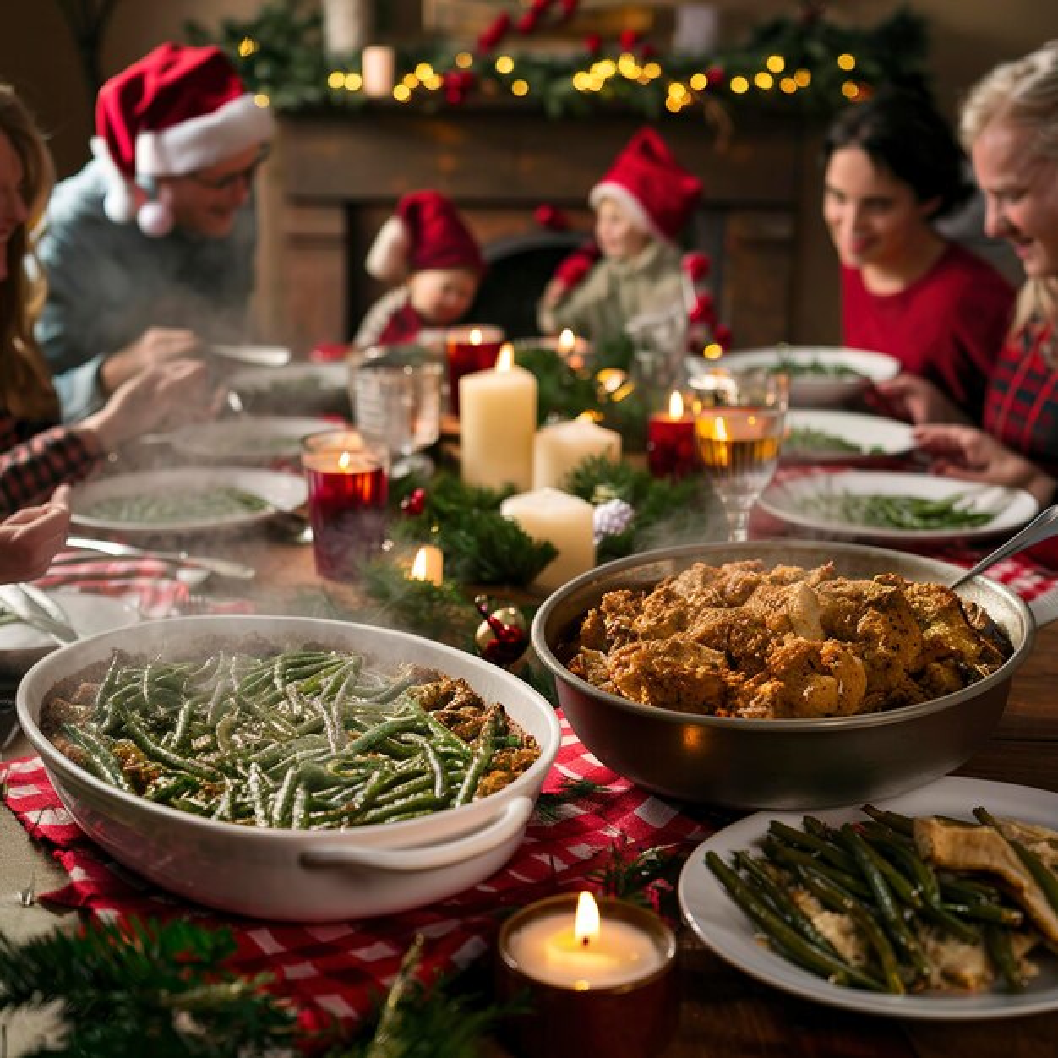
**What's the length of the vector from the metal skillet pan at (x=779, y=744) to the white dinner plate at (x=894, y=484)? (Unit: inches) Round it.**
31

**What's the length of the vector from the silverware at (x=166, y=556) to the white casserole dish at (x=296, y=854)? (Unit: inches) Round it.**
24

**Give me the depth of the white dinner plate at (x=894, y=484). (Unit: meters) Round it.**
2.08

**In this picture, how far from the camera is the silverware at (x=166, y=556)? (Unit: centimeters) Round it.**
183

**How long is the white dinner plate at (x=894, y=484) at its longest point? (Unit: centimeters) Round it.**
27

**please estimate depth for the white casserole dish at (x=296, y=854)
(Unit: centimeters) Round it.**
127

